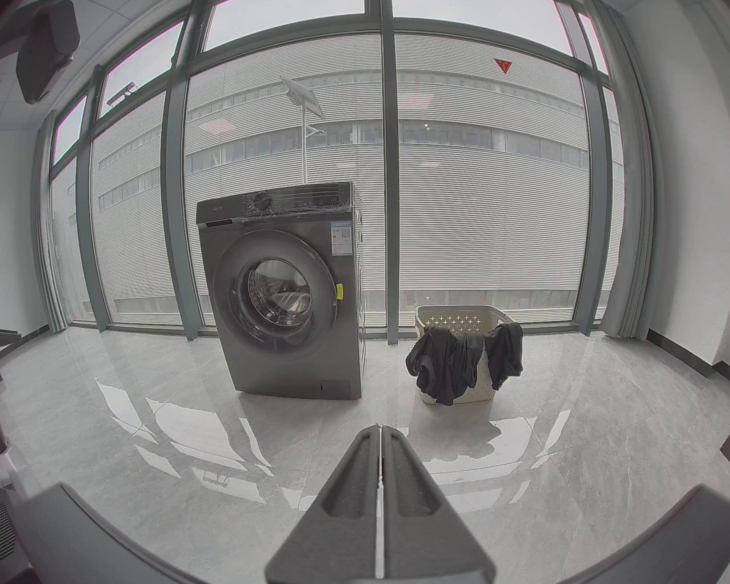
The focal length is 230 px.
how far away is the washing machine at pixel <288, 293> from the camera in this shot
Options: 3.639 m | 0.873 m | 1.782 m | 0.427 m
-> 0.873 m
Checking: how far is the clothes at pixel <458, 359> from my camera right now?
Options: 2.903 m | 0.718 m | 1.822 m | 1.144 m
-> 0.718 m
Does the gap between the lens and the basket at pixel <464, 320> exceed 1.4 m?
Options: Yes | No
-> No
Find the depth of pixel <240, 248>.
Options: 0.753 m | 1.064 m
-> 0.753 m
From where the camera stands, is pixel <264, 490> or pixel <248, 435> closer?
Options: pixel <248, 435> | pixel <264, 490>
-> pixel <264, 490>
